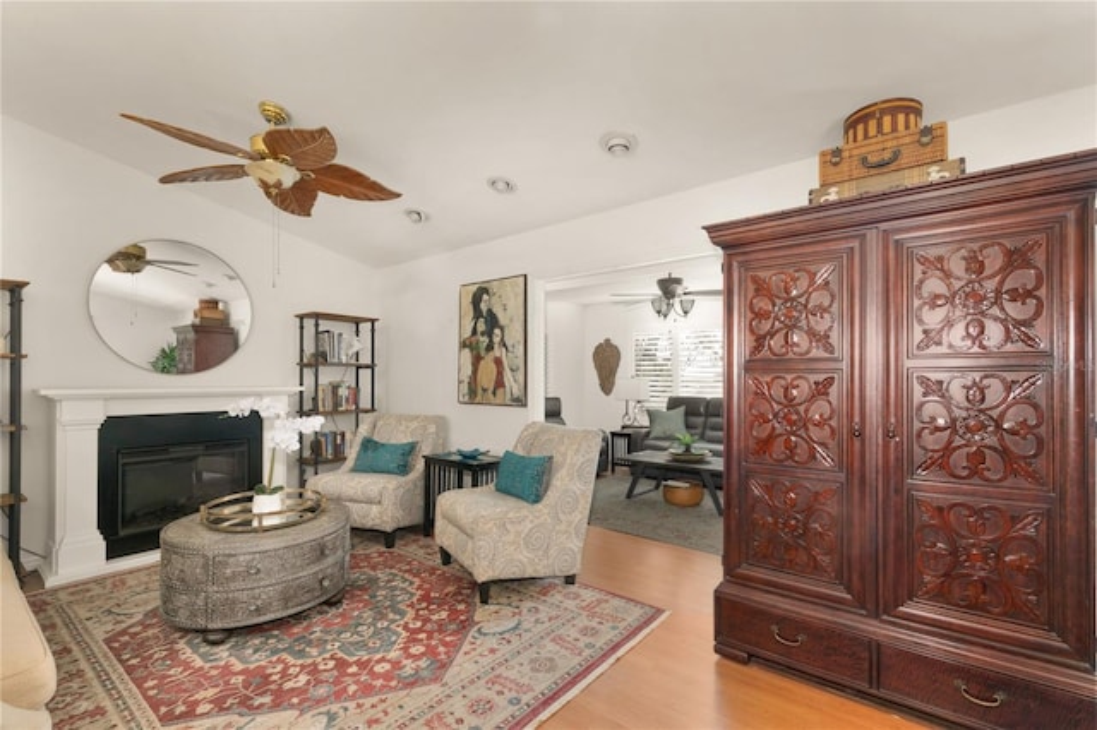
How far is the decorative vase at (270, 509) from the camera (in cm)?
280.5
